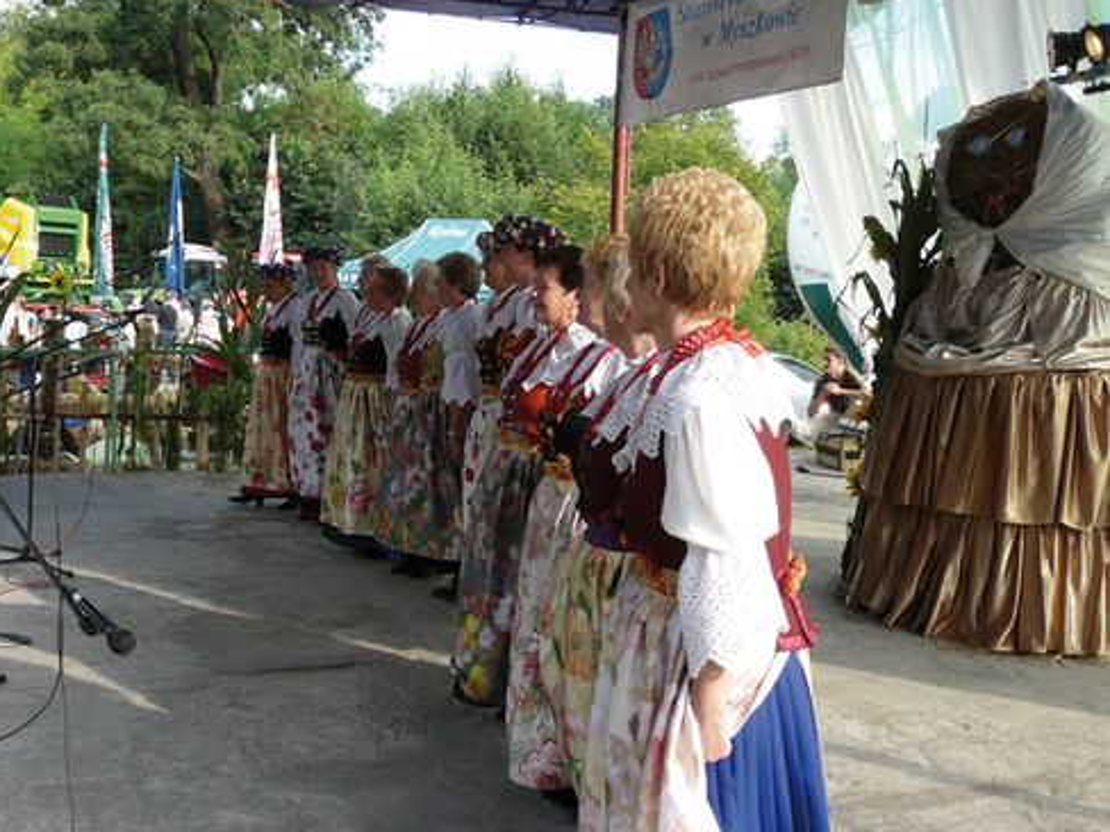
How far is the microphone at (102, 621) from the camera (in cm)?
229.9
